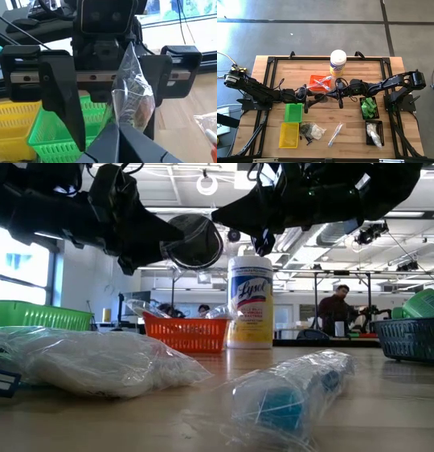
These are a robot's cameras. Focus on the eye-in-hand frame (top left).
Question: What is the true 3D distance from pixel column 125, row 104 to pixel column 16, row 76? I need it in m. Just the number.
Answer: 0.137

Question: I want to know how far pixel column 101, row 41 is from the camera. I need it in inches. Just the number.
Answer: 8.8

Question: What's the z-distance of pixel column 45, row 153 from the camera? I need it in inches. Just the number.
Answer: 13.2

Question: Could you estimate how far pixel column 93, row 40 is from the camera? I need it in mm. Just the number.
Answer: 224

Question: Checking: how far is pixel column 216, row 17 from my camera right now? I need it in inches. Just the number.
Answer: 127.9

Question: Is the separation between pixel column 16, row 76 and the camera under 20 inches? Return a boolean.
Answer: true

